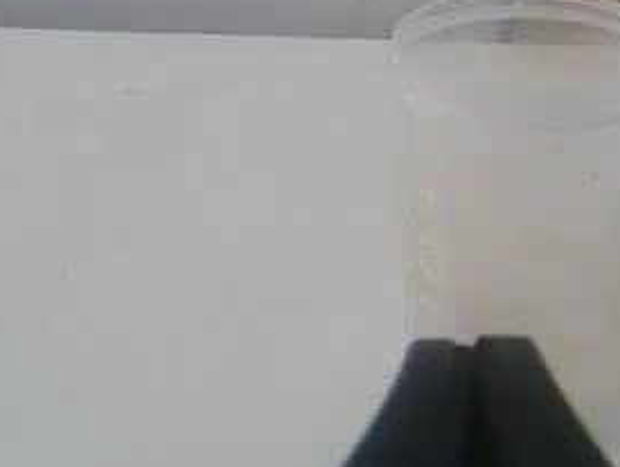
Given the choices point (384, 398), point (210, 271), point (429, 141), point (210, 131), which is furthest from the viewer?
point (210, 131)

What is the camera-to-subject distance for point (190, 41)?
0.74 metres

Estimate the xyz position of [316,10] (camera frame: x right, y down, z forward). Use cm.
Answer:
(0.4, -15.0, 74.0)

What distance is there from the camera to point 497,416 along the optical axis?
0.321ft

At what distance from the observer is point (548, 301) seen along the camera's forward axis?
0.39 m

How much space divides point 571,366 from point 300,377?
10.4 cm

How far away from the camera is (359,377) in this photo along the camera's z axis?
0.44 meters

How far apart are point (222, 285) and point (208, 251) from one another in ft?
0.09

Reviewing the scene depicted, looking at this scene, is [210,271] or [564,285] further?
[210,271]

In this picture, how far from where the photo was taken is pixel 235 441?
16.30 inches

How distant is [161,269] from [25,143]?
156 millimetres

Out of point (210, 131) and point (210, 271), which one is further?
point (210, 131)

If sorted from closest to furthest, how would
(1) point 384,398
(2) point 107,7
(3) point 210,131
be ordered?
1. (1) point 384,398
2. (3) point 210,131
3. (2) point 107,7

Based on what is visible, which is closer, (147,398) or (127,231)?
(147,398)

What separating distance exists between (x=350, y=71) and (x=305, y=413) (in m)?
0.32

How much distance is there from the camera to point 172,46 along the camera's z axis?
736 mm

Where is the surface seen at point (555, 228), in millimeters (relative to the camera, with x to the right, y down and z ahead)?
(83, -1, 371)

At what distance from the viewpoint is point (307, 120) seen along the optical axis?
0.63 m

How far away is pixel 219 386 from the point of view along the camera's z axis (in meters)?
0.44

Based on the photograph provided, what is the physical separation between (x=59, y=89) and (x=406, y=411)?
0.61m

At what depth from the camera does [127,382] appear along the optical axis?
1.461ft

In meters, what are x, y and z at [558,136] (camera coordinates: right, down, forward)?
(0.078, -0.030, 0.346)

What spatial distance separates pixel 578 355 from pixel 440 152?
0.365 ft
